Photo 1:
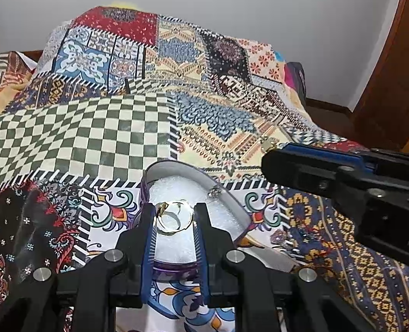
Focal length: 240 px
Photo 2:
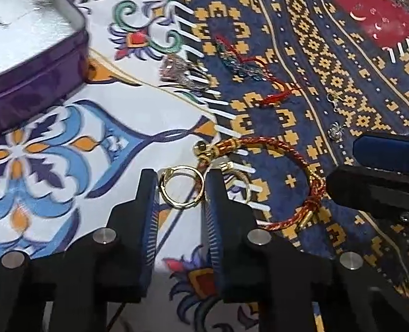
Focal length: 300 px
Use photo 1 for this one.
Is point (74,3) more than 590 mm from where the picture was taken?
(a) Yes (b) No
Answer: (a)
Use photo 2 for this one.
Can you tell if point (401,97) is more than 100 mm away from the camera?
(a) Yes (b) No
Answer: (a)
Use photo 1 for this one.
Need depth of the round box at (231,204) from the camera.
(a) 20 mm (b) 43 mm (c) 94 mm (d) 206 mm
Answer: (d)
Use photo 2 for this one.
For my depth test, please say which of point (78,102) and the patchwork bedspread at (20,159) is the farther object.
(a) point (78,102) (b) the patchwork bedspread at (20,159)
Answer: (a)
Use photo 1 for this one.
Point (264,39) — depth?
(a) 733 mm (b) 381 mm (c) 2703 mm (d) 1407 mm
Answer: (d)
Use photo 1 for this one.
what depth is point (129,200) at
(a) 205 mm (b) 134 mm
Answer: (a)
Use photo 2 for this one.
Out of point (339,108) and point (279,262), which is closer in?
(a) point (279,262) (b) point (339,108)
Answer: (a)
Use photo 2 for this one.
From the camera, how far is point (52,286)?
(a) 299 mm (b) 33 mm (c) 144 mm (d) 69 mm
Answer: (d)
